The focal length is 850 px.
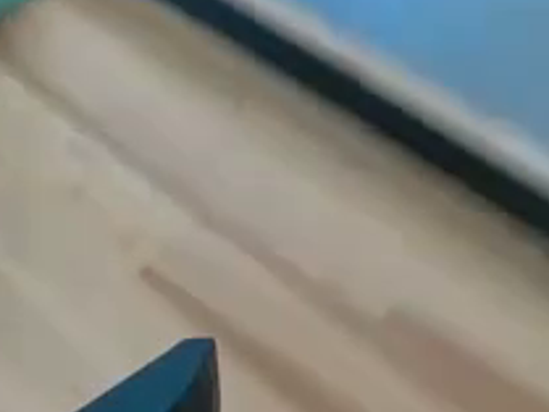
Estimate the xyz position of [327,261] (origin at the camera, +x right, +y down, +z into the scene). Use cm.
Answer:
(2.8, 2.8, 43.5)

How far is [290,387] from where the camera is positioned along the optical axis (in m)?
0.403

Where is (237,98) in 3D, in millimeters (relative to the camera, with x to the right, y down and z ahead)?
(-20, -62, 500)

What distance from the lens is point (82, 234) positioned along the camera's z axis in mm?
468

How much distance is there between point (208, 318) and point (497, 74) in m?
1.248

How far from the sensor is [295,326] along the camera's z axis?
0.419 meters

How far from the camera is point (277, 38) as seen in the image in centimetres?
50.6

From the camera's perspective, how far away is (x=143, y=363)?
0.423m

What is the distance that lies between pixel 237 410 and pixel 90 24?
27.7 cm

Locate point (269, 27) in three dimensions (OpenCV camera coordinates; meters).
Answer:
(-0.002, -0.105, 0.508)

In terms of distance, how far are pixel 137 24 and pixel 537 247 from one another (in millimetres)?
284

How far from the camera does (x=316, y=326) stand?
0.417m

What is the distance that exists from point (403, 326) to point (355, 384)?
0.037 meters

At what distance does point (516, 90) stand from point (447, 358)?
122.0 centimetres

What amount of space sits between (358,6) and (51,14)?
1212 mm

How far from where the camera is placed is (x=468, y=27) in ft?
5.343

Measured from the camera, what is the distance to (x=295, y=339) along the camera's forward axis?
0.415 m

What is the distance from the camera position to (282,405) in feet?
1.309
